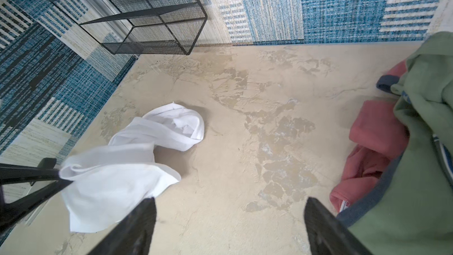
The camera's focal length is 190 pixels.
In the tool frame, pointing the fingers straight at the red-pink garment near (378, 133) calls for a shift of 18.0 cm to the right and 4.3 cm down.
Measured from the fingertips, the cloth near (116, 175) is 25.6 cm away.
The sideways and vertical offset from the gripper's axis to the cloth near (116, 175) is 16.6 cm to the left and 12.8 cm down.
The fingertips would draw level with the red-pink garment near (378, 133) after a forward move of 12.2 cm.
